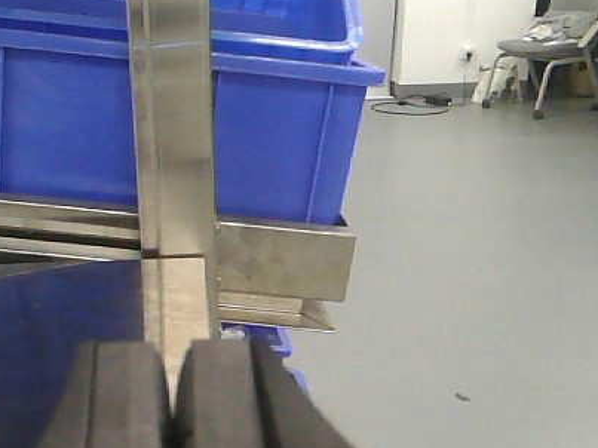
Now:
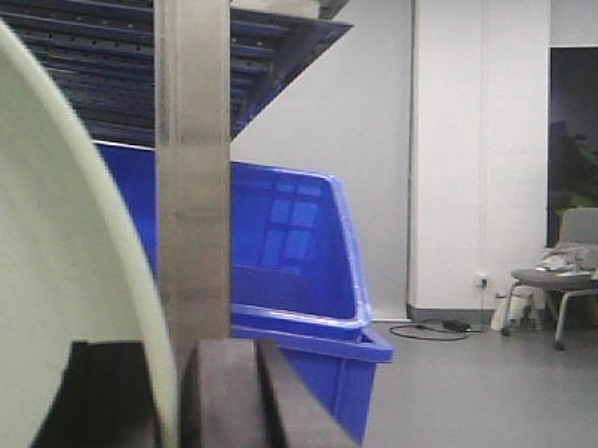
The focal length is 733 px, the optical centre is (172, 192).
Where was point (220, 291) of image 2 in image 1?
[198, 9]
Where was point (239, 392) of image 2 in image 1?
on the gripper
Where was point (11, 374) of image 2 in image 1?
out of view
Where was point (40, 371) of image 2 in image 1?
out of view
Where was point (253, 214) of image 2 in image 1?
out of view
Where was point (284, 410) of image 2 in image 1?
on the gripper
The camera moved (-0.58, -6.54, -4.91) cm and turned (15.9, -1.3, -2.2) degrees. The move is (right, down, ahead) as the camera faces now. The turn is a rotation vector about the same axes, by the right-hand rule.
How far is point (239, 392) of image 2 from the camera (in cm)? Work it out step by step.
In image 1: it moves with the camera, so can't triangulate
Estimated depth ≈ 10.2 cm
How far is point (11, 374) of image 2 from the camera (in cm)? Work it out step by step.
In image 1: out of view, so can't triangulate
Estimated depth ≈ 14.5 cm
